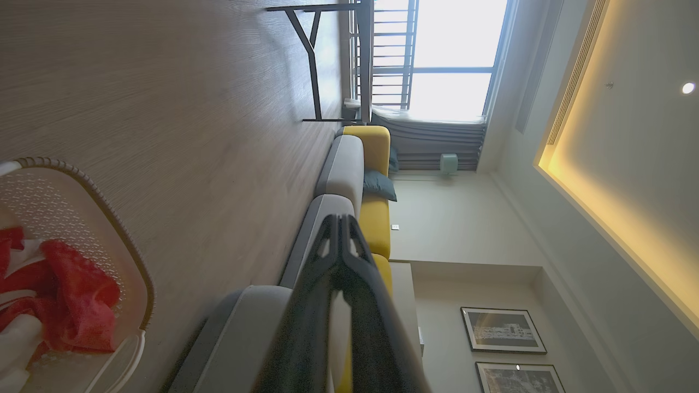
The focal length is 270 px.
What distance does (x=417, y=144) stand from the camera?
146.88 inches

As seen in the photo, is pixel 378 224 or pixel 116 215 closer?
pixel 116 215

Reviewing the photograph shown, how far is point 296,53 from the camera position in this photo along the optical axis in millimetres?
1592

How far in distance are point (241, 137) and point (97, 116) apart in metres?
0.520

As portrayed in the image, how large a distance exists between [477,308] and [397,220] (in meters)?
1.135

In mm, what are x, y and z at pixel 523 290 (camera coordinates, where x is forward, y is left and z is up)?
(2594, -1749, -1016)

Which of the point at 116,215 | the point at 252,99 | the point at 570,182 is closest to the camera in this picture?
the point at 116,215

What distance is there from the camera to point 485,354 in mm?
2116

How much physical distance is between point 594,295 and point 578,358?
1.713 feet

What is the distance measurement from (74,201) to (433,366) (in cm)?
241.6

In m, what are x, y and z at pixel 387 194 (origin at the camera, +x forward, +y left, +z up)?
(2.830, -0.427, -0.060)

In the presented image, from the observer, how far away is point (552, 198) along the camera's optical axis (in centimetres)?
257.9

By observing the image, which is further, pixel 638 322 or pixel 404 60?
pixel 404 60

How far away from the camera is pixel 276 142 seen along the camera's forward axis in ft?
4.291

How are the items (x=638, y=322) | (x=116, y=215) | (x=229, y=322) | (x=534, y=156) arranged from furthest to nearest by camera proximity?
(x=534, y=156) > (x=638, y=322) > (x=229, y=322) > (x=116, y=215)

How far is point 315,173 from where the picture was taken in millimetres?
2126

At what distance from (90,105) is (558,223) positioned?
10.606ft

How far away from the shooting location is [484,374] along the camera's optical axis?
1.994 metres

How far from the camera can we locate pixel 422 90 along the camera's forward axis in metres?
3.627

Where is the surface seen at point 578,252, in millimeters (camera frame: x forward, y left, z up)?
(2236, -2002, -555)

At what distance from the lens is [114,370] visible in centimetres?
34.1

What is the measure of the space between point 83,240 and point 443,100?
391.5 cm

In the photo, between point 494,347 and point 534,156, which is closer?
point 494,347
